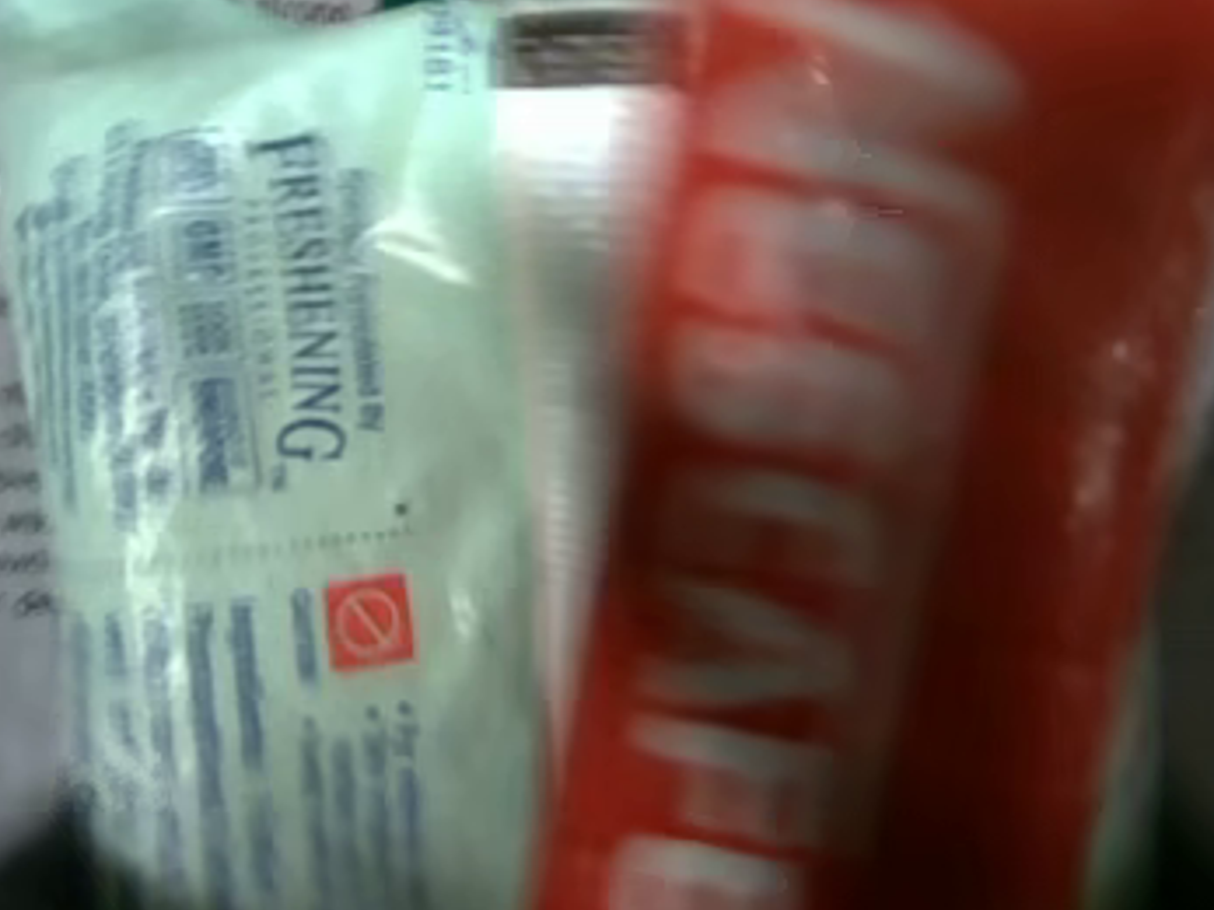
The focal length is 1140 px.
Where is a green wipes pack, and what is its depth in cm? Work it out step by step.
Pixel: (253, 267)
Endpoints: (36, 443), (520, 401)
Span in the image = √((520 − 36)² + (443 − 401)²) = 486 px
Real span ≈ 3.1 cm
Depth = focal length × real span ÷ span in the image = 1140 × 3.1 ÷ 486 = 7.3 cm
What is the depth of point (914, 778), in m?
0.070
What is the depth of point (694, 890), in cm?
7.0
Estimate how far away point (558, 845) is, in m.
0.069
